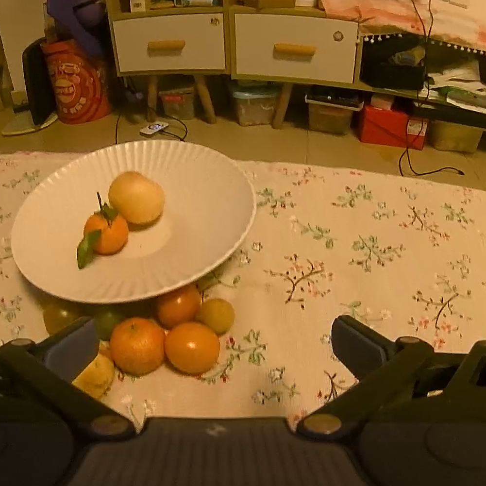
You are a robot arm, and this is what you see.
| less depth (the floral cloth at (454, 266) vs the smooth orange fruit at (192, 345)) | smooth orange fruit |
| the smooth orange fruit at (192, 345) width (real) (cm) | 3.5 |
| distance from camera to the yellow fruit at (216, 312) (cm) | 24.0 |
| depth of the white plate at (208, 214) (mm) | 317 |
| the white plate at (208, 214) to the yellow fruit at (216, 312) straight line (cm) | 10.5 |
